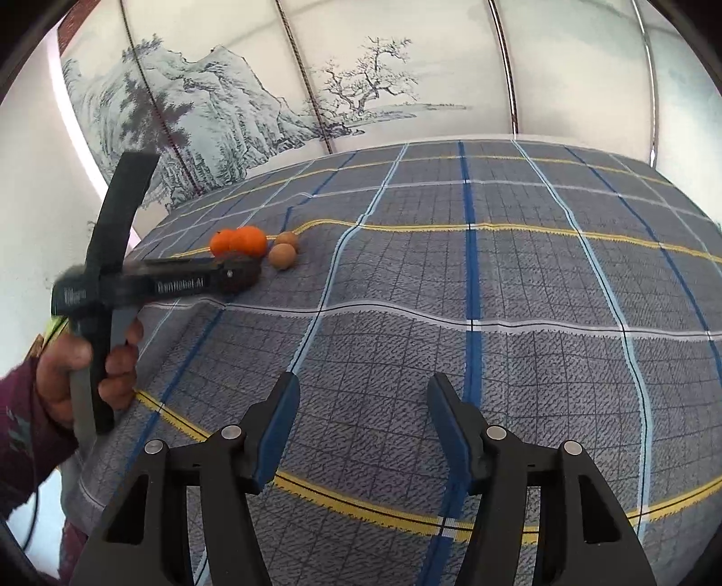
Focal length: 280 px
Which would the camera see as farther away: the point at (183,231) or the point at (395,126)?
The point at (395,126)
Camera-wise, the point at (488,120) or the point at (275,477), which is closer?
The point at (275,477)
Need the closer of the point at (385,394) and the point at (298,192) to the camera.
The point at (385,394)
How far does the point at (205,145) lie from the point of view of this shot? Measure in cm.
Approx. 66.9 cm
